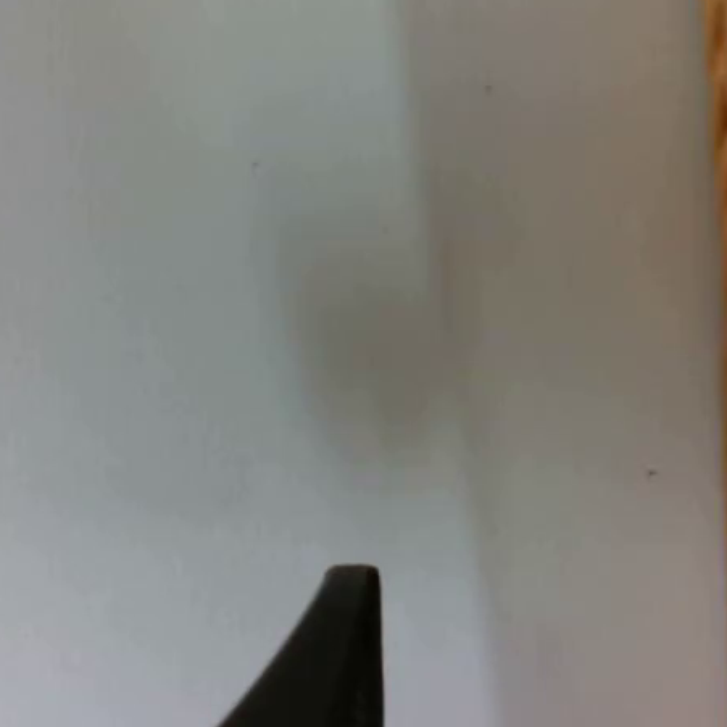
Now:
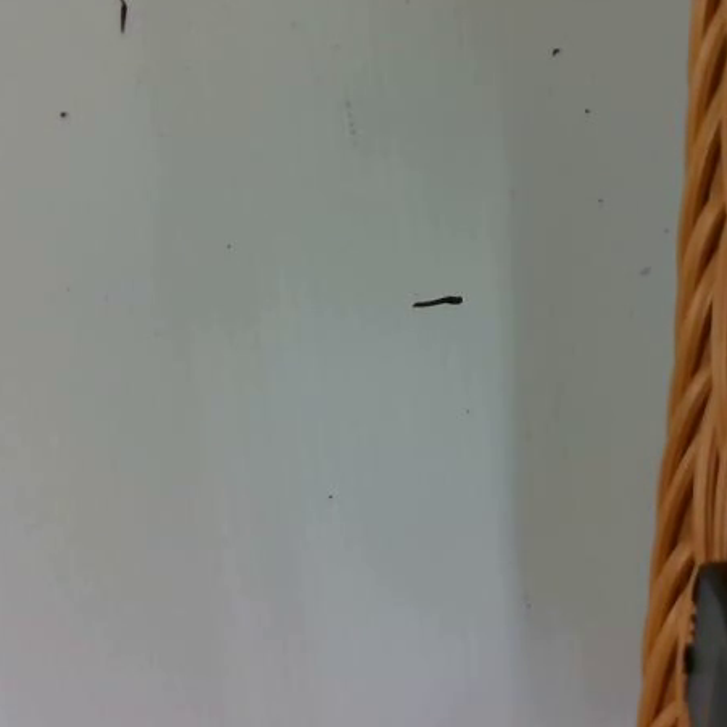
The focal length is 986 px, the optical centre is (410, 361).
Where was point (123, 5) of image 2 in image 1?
out of view
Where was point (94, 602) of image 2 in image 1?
hidden
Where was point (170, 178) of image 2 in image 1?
out of view
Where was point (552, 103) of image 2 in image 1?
out of view
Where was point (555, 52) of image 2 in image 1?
out of view
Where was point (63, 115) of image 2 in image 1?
out of view
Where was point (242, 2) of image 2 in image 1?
out of view
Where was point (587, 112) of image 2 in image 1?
out of view
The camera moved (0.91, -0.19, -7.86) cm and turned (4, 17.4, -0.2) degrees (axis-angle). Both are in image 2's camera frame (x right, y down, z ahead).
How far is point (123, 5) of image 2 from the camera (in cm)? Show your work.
In image 1: out of view, so can't triangulate
Depth: about 20.5 cm
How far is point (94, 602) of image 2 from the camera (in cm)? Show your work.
In image 1: hidden, so can't triangulate
Depth: about 22.3 cm
